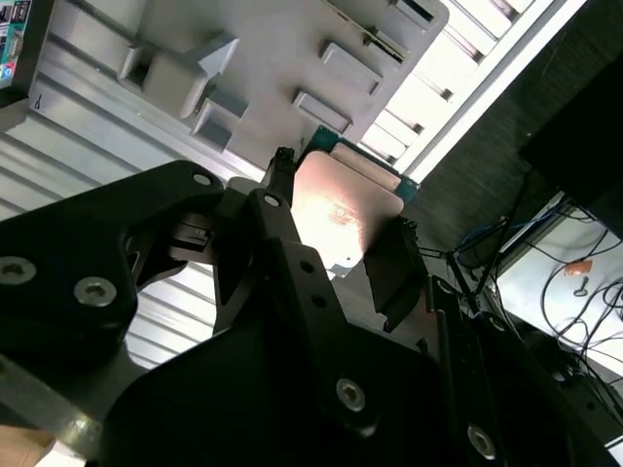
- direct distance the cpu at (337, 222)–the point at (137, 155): 31.9 centimetres
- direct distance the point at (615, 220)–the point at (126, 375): 120.6 centimetres
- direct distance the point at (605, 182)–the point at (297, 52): 96.6 centimetres
